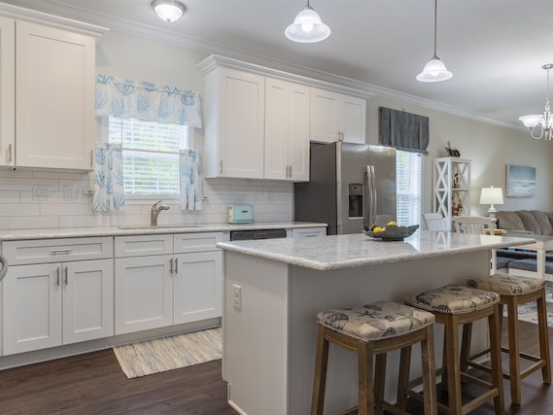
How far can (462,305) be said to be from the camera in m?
1.91

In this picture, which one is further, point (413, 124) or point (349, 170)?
point (413, 124)

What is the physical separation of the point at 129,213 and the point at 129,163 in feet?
1.50

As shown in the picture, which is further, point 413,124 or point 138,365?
point 413,124

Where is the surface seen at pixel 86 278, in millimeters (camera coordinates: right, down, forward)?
(-1386, 519, 2926)

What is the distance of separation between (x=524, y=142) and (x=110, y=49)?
815 centimetres

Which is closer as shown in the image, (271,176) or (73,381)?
(73,381)

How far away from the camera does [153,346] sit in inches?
123

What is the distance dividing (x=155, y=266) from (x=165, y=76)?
183cm

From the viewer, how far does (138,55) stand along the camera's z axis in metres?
3.67

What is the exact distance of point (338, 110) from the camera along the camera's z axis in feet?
15.1

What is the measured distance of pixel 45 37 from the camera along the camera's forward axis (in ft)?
9.65

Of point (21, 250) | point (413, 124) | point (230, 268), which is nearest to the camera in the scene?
point (230, 268)

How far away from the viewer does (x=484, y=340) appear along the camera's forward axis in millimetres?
2799

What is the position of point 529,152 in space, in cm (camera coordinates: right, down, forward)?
(540, -118, 832)

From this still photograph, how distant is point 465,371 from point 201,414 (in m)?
1.68

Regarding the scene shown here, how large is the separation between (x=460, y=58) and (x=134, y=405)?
449cm

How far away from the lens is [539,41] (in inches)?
151

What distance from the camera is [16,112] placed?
2.86 m

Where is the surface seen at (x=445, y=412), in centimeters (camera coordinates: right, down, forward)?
(87, 106, 202)

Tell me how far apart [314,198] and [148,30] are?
233 cm

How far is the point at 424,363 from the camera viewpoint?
68.3 inches

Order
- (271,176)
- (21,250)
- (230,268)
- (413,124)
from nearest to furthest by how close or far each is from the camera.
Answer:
(230,268) → (21,250) → (271,176) → (413,124)
